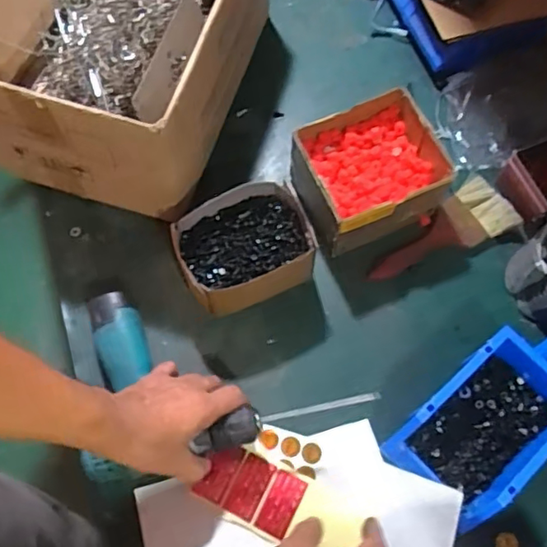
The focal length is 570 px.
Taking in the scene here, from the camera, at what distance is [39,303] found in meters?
1.456

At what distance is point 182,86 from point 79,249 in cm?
27.3

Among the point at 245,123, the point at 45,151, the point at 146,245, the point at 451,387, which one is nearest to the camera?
the point at 451,387

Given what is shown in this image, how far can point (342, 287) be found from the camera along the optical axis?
69.6 cm

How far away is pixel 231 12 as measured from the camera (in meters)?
0.640

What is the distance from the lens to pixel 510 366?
62.6cm

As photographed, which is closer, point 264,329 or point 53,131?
point 53,131

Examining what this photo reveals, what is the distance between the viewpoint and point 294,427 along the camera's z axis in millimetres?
640

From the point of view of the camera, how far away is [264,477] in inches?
24.28

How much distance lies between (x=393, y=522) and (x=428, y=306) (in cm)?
24.7

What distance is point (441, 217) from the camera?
72.2 centimetres

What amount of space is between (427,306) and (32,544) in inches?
19.99

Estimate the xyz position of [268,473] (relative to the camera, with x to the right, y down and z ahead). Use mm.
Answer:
(-5, 215, 618)

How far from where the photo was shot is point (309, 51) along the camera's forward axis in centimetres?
85.3

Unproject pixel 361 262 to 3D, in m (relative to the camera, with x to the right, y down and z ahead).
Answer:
(0.108, -0.014, 0.707)

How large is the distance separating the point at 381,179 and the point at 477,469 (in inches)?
13.48

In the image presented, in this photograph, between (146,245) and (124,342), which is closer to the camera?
(124,342)

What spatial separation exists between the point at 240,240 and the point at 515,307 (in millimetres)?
339

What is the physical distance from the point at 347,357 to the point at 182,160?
289 mm

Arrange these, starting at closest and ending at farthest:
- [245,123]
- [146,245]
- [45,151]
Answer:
[45,151]
[146,245]
[245,123]

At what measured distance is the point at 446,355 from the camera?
0.664m

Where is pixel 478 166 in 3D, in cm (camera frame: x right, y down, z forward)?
(26.8, -14.0, 75.2)

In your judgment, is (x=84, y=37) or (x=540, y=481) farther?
(x=84, y=37)
